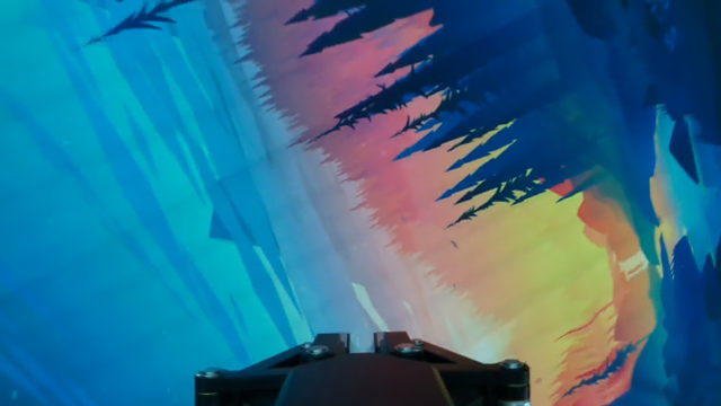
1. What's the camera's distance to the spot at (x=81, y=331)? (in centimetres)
Approx. 37.9 centimetres
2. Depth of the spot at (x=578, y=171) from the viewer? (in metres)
Approx. 0.504 metres
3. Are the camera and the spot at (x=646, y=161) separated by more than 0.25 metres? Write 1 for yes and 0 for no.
1
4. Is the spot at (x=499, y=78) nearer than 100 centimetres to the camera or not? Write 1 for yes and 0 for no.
1
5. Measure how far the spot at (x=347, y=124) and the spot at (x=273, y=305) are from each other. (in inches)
Approx. 6.4 inches
